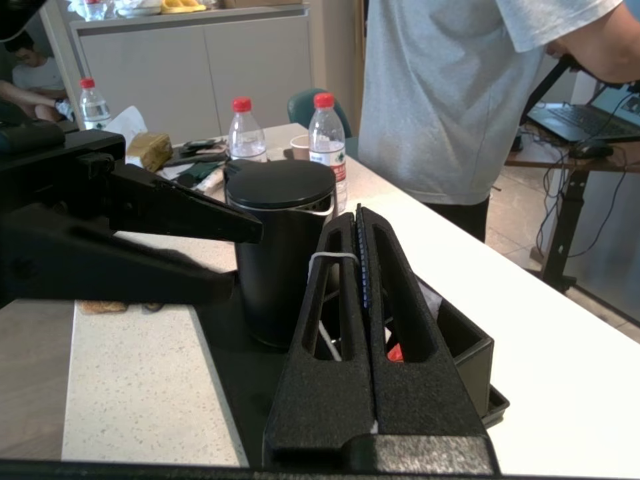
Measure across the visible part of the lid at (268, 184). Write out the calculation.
True size ≈ 11.7 cm
Opposite edges: (227, 184), (335, 184)
Size in the image = 335 - 227 = 108 px
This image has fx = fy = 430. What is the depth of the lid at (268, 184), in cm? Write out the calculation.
Distance from the camera = focal length × true size / size in the image = 430 × 11.7 / 108 = 46.6 cm
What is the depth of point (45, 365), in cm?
170.9
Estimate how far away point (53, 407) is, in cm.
152.3
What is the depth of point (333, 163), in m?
0.756
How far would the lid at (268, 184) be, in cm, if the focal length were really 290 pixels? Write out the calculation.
Distance from the camera = focal length × true size / size in the image = 290 × 11.7 / 108 = 31.4 cm
